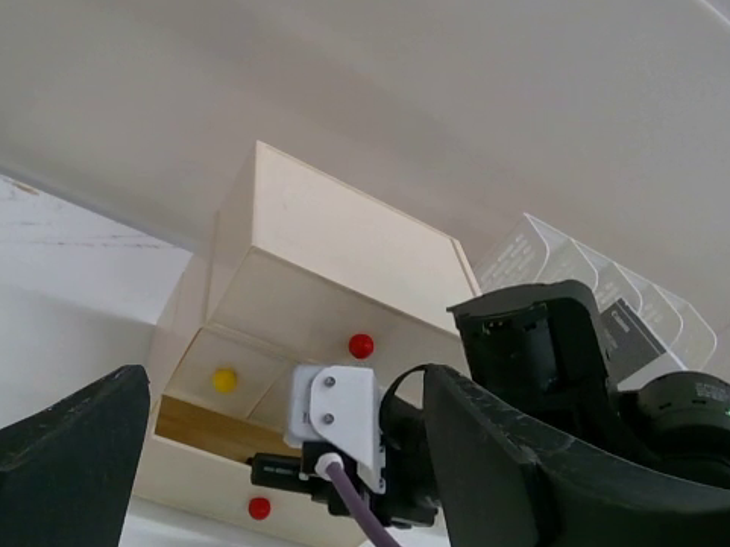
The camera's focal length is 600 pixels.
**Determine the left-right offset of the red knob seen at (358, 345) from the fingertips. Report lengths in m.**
0.047 m to the right.

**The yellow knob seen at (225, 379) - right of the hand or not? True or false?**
False.

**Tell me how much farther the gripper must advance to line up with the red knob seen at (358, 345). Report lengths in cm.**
17.8 cm.

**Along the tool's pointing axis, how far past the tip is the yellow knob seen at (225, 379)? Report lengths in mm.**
168 mm.

